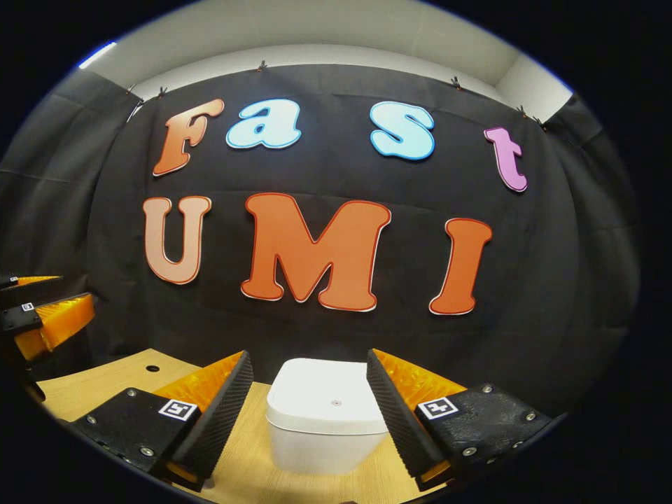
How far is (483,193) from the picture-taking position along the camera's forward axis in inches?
19.96

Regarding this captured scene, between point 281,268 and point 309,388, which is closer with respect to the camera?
point 309,388

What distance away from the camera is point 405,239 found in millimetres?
499

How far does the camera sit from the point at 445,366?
52.7cm

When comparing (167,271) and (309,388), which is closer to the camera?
(309,388)

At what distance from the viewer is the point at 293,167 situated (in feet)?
1.651

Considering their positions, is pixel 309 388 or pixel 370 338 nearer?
pixel 309 388

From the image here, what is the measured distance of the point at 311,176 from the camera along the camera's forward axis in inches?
19.91

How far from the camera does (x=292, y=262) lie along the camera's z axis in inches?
19.71

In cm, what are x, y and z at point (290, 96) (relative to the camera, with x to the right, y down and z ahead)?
(-11.5, -53.1, 50.4)

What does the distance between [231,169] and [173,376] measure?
716 millimetres

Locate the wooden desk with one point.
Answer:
(94, 389)

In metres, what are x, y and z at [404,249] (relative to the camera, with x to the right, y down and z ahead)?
(0.158, -0.007, 0.500)

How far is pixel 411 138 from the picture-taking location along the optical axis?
1.683ft

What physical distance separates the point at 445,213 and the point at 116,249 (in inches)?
40.06

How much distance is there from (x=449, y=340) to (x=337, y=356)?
313 mm

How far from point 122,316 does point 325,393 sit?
81.3cm

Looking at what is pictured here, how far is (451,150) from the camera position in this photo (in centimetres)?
51.1

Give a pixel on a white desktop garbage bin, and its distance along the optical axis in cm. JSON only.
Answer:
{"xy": [328, 414], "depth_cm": 21.5}
